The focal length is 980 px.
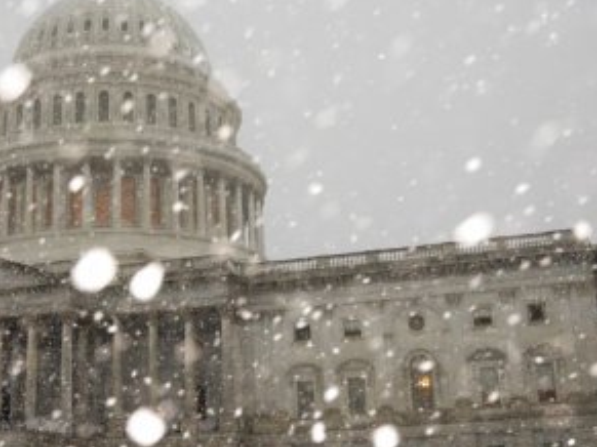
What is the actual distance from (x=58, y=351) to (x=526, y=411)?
26022 mm

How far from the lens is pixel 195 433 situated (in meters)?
51.8

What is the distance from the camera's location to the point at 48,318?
5453 cm

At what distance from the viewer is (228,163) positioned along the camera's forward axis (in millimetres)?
77264

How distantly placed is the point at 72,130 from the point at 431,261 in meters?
33.7

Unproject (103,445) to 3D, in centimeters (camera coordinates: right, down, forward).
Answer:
(-1065, 1215, 5300)

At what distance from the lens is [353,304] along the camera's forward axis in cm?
5471

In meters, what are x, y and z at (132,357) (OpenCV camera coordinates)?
(-9.70, 7.84, 56.61)

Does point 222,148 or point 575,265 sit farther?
point 222,148

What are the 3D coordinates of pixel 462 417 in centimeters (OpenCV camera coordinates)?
(844, 1001, 5143)

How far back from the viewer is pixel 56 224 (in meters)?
70.1

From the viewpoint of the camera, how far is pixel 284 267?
5656cm

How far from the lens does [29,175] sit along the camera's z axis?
238 feet

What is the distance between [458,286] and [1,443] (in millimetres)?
25047

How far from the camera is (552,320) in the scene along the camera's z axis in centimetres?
5196

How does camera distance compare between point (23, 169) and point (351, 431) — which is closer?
point (351, 431)

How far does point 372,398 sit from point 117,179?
28.6 m

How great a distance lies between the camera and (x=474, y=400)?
51.8 m

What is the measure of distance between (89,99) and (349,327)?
33.9 metres

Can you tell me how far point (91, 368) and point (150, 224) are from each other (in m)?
17.2
